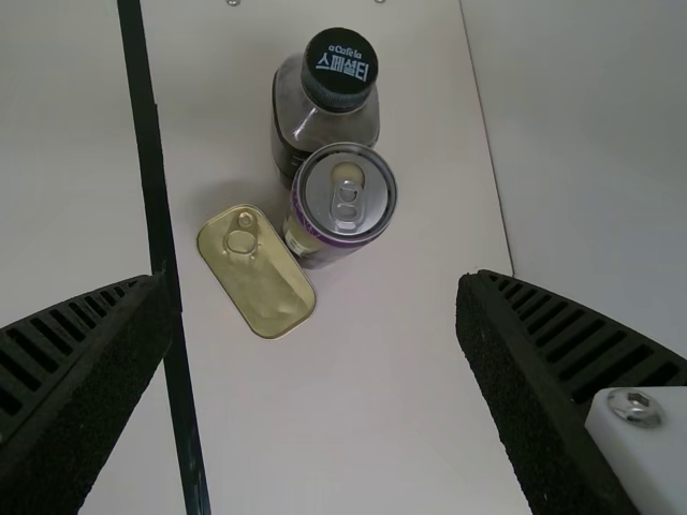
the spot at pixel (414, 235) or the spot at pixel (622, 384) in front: The spot at pixel (622, 384)
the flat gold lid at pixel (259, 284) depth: 0.310 m
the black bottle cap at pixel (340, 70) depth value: 0.216 m
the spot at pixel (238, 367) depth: 0.345 m
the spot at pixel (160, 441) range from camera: 0.327 m
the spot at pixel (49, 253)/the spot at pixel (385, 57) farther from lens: The spot at pixel (385, 57)
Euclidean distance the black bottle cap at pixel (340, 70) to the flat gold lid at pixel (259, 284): 0.162 m
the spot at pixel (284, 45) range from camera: 0.386 m
